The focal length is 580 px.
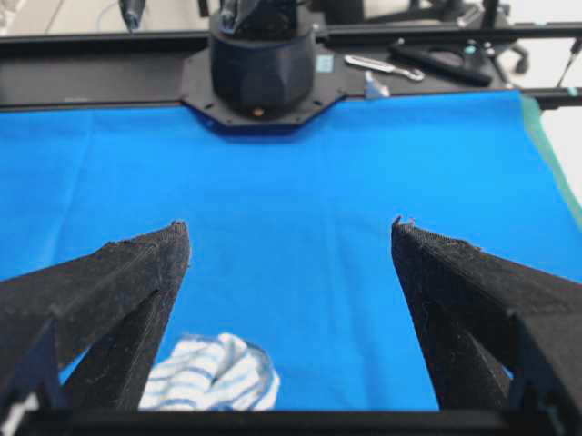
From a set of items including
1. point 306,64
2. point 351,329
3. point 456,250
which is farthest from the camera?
point 306,64

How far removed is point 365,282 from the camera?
513 millimetres

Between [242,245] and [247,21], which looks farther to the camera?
[247,21]

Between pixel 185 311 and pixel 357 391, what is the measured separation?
159 millimetres

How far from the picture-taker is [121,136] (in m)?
0.67

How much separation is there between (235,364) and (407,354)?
0.462ft

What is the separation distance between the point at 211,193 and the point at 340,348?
0.721ft

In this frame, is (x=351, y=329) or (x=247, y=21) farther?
(x=247, y=21)

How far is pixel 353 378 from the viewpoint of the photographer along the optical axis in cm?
45.0

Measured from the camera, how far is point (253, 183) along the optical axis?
609 mm

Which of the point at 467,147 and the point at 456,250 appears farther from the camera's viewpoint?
the point at 467,147

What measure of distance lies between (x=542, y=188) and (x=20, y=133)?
23.05 inches

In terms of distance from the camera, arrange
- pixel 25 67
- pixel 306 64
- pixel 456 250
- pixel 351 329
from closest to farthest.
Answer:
pixel 456 250 → pixel 351 329 → pixel 306 64 → pixel 25 67

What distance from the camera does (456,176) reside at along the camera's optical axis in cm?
61.1

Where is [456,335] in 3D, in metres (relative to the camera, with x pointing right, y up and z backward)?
(0.039, -0.027, -0.129)

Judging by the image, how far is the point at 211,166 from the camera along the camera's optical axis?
629 millimetres

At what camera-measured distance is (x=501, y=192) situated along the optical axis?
594mm

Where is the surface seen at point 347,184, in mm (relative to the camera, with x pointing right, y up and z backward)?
(70, 30, -605)

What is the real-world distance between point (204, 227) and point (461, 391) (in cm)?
45.8

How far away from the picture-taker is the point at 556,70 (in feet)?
2.62

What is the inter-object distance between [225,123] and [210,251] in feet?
0.58

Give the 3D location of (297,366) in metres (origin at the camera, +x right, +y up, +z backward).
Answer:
(0.014, -0.121, -0.458)

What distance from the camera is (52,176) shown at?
0.62 meters
